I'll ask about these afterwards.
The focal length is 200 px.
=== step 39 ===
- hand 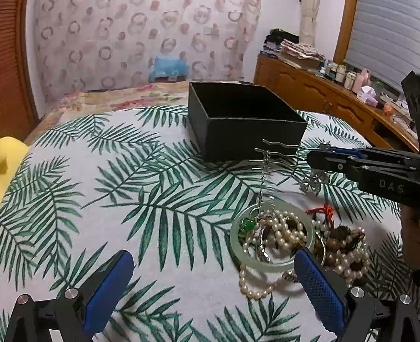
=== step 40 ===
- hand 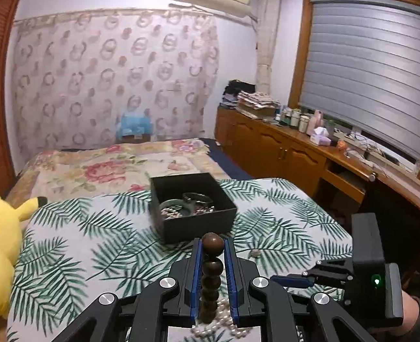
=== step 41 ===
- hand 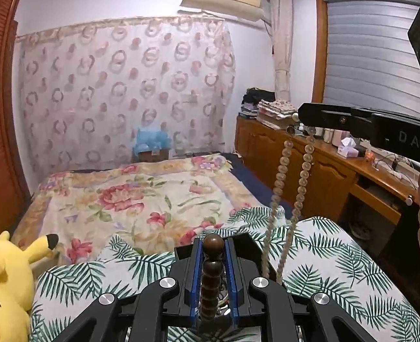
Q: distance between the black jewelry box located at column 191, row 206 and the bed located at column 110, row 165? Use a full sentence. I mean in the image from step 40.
Going straight from the black jewelry box located at column 191, row 206 to the bed located at column 110, row 165 covers 38 inches.
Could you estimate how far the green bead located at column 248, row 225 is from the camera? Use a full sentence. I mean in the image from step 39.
Relative to the camera, the green bead located at column 248, row 225 sits at a depth of 6 inches.
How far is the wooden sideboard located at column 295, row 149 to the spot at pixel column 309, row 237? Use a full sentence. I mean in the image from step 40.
The 3D distance between the wooden sideboard located at column 295, row 149 and the spot at pixel column 309, row 237 comes to 48 inches.
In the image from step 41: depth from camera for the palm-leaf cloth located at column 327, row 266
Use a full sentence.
The palm-leaf cloth located at column 327, row 266 has a depth from the camera of 12 inches.
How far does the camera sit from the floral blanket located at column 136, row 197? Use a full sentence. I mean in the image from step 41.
Measured from the camera, the floral blanket located at column 136, row 197 is 40 inches away.
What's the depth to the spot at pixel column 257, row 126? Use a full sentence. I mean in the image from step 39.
The z-distance from the camera to the spot at pixel column 257, row 126 is 8 inches.
